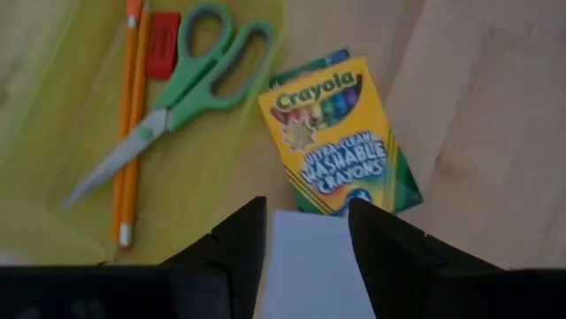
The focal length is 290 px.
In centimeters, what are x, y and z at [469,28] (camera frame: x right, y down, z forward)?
(13.2, -9.5, 20.3)

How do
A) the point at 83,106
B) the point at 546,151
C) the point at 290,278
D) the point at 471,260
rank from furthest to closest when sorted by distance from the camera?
the point at 83,106
the point at 546,151
the point at 290,278
the point at 471,260

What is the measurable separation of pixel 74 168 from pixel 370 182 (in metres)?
0.212

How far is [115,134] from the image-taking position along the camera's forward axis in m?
0.211

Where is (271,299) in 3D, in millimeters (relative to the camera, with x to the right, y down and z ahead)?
(-8, 83, 173)

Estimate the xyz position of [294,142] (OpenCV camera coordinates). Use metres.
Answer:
(0.006, -0.012, 0.179)

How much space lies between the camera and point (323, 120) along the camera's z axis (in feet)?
0.586

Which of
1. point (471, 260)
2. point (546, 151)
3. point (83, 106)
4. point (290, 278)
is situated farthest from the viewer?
point (83, 106)

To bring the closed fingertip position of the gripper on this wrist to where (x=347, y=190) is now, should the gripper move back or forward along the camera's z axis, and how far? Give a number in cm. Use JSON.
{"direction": "forward", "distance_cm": 6.6}

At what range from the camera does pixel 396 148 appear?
0.573 feet

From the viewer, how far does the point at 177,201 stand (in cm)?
20.5

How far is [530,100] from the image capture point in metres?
0.196

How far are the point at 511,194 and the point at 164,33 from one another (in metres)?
0.271

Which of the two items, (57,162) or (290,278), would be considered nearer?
(290,278)

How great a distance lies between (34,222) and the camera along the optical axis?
8.10 inches

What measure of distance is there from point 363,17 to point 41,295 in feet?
0.754

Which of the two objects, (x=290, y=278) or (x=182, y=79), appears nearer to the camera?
(x=290, y=278)

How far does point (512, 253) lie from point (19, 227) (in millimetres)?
346

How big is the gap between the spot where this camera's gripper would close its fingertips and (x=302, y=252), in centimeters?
7.1

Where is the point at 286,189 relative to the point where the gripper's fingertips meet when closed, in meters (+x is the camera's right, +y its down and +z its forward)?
(-0.009, 0.000, 0.092)

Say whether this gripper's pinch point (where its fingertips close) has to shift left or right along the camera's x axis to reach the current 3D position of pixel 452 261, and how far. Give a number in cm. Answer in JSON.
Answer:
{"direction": "right", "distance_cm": 2.5}

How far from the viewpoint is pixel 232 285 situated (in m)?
0.060

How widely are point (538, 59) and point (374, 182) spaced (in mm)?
150

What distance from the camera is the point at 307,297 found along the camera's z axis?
17.3 cm

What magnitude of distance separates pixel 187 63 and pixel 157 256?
0.138 metres

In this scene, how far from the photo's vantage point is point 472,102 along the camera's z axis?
0.652 ft

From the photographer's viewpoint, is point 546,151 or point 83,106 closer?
point 546,151
